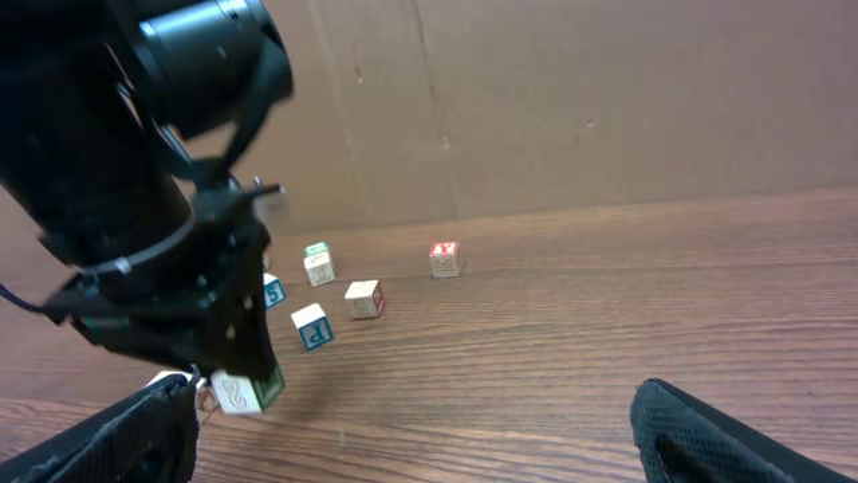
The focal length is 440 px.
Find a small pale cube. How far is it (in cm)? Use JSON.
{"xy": [246, 395], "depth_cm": 28.0}
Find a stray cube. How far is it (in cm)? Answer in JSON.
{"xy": [445, 255], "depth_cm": 49.2}
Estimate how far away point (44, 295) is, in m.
0.726
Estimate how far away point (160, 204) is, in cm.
20.0
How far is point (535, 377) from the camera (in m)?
0.340
